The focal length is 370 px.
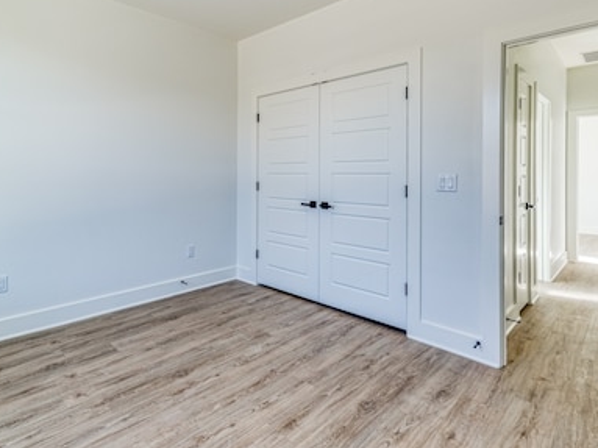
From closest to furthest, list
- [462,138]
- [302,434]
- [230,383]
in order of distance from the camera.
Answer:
[302,434], [230,383], [462,138]

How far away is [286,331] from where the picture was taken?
122 inches

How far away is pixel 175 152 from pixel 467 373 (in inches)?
116

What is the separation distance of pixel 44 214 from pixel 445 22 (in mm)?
3362

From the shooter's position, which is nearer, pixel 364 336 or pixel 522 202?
pixel 364 336

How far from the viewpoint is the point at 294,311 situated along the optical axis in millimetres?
3558

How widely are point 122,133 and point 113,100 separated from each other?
11.9 inches

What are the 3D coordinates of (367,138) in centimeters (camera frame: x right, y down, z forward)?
(54, -75, 327)

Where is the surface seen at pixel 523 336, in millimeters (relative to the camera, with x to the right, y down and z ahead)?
(1691, 848, 3457)

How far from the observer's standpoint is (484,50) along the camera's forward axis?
264 cm

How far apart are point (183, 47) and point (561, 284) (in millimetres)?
5039

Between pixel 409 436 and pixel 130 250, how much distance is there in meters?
2.54

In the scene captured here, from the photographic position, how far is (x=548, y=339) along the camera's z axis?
342 centimetres

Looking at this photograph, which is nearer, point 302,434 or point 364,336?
point 302,434

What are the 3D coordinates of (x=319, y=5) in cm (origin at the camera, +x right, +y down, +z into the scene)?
(16, -202, 330)

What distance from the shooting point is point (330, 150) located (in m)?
3.51

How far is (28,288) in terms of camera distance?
8.54 ft

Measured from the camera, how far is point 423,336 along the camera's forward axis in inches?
123

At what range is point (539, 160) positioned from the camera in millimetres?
4717

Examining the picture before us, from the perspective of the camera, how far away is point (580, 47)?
187 inches

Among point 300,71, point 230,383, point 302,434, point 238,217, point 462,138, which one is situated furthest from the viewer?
point 238,217

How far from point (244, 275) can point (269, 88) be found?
7.04 feet

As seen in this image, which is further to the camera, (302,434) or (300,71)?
(300,71)
